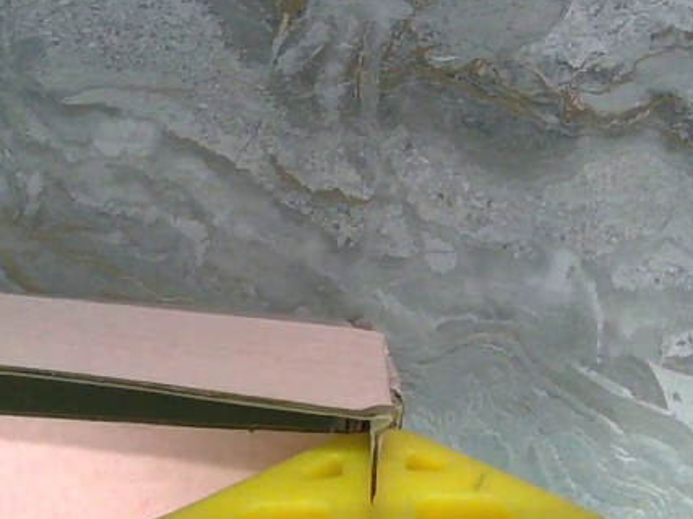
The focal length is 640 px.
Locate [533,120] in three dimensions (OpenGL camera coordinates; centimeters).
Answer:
(7.2, 5.4, -24.1)

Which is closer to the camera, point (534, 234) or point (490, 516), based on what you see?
point (490, 516)

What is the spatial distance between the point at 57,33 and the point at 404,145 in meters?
0.139

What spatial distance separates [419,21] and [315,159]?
0.068 m

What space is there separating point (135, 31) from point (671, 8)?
0.695 feet

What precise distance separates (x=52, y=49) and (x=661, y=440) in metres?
0.272

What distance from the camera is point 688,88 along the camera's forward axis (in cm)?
24.2

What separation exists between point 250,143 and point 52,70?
8.0 centimetres

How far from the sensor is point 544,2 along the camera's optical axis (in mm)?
244

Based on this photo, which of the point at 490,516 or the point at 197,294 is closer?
the point at 490,516

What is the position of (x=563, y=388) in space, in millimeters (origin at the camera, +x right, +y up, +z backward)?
(80, -48, -234)

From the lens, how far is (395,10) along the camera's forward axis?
24.2 centimetres

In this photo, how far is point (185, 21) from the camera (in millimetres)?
241

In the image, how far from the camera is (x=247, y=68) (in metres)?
0.240

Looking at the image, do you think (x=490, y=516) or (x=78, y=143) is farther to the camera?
(x=78, y=143)

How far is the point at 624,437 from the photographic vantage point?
233 mm

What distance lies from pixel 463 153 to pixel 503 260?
1.71 inches

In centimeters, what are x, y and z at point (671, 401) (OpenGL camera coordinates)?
(12.1, -5.3, -23.4)

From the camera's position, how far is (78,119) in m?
0.238

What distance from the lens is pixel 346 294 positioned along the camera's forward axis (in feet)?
0.771

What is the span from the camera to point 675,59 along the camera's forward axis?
0.798 feet
